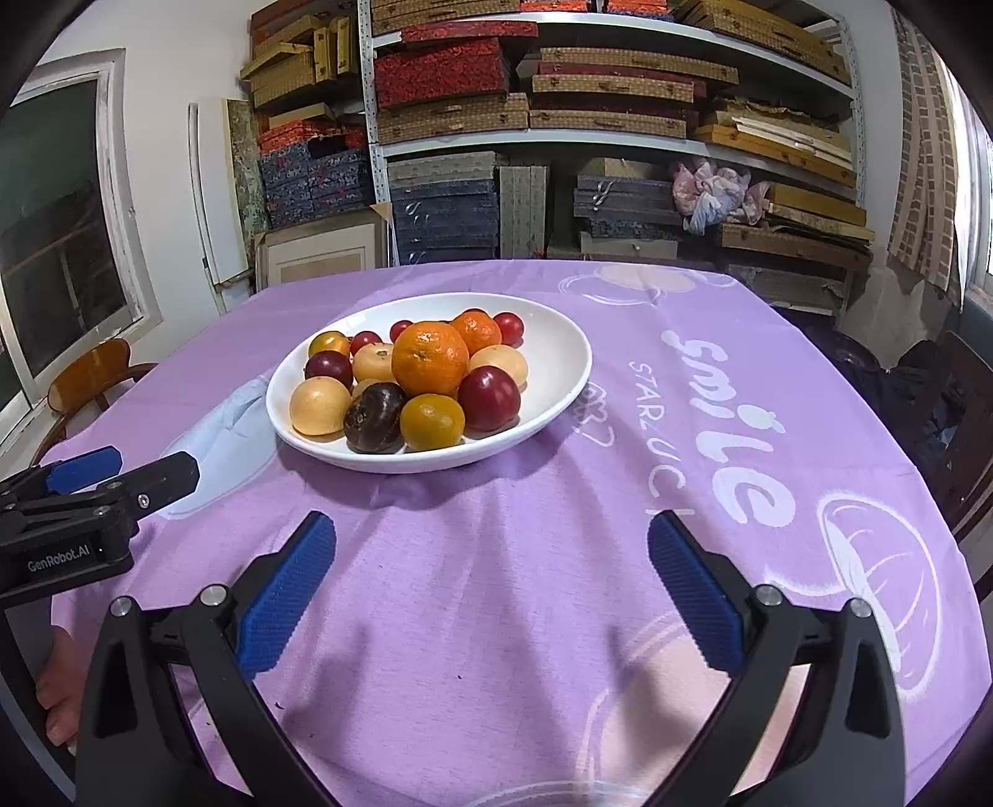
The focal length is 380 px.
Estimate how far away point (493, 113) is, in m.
0.98
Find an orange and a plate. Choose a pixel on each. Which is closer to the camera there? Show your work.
Orange: at (430, 359), depth ≈ 22.0 cm
Plate: at (562, 348), depth ≈ 30.9 cm
Comparison: 22.0 < 30.9
Closer: orange
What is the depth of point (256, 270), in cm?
133.9
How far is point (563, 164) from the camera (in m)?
1.18
